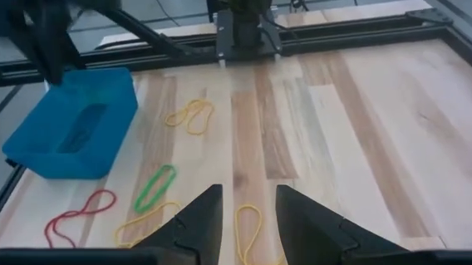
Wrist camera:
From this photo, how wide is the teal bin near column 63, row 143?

Around 20.2 cm

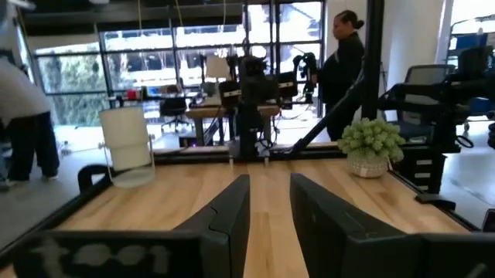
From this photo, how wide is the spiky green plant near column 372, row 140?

Around 9.5 cm

